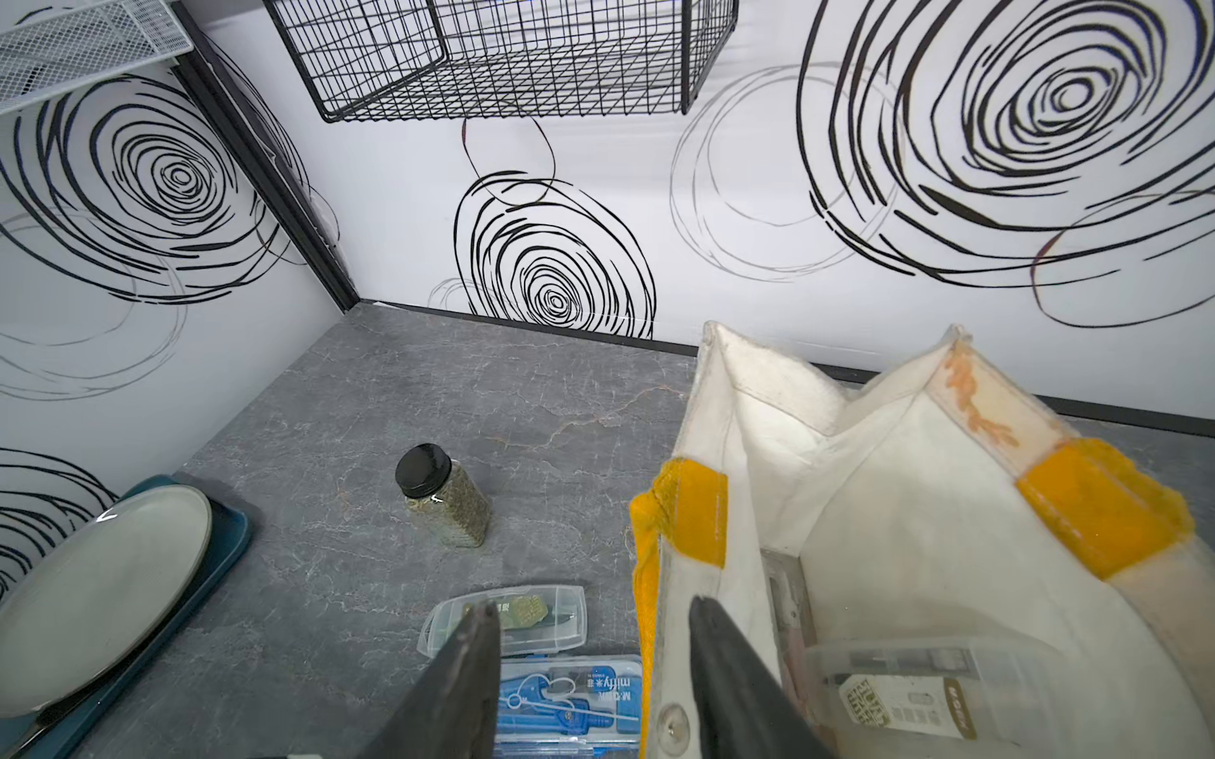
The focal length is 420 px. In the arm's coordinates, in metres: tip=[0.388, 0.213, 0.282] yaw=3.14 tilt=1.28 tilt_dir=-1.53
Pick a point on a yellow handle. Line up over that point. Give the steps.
Yellow handle: at (691, 520)
Where the gripper would land: below the image
Offset right in the image ≈ 0.030 m
Offset up in the image ≈ 0.057 m
Image right, in the arm's axes = (cos(yaw), sin(yaw)) = (cos(3.14), sin(3.14)) = (-1.000, 0.002)
Image up, in the arm's axes = (-sin(yaw), cos(yaw)) = (-0.002, -1.000)
Move = offset right · image right + offset up · image up = 0.030 · (-1.000, 0.002) + 0.057 · (-0.002, -1.000) = (-0.030, -0.057) m
Target = tip + move = (0.388, 0.213) + (-0.030, -0.057) = (0.358, 0.156) m
Distance to move = √((-0.030)² + (-0.057)²) = 0.064 m
Lined up to begin with (within 0.02 m)? 0.064 ≥ 0.02, so no
